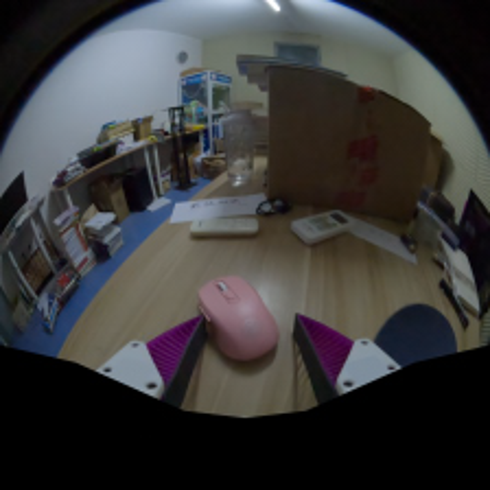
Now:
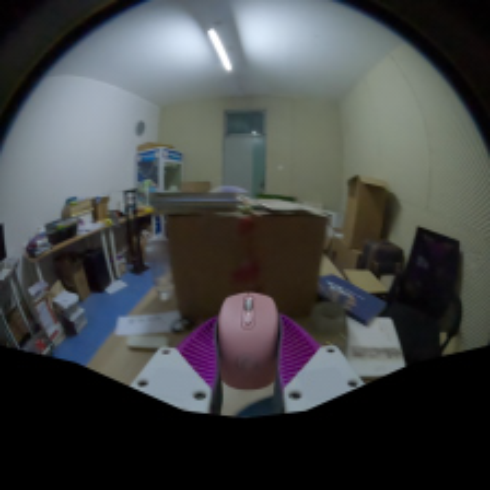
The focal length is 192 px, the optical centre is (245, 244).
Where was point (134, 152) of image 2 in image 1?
[177, 77]
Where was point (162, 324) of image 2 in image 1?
[242, 207]
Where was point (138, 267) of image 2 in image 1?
[184, 184]
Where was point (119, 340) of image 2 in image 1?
[174, 228]
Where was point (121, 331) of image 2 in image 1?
[179, 218]
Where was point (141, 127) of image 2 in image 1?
[183, 57]
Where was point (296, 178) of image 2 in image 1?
hidden
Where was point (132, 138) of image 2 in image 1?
[174, 66]
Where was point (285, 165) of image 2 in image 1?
hidden
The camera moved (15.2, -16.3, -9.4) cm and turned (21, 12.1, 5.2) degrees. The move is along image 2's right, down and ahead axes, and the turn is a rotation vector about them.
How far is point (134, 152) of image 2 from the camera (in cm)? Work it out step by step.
In image 1: (177, 77)
Lens distortion: too large to triangulate
Estimated depth ≈ 294.8 cm
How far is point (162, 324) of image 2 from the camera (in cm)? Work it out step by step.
In image 1: (242, 207)
Lens distortion: too large to triangulate
Estimated depth ≈ 49.7 cm
